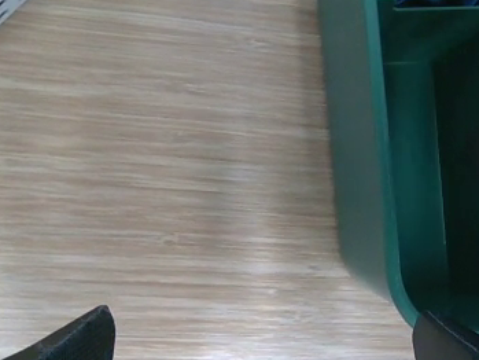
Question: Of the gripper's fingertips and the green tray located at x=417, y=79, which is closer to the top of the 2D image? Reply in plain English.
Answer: The green tray located at x=417, y=79 is nearer the top of the 2D image than the gripper's fingertips.

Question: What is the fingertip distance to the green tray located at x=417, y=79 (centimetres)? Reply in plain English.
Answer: About 16.4 cm straight-line.

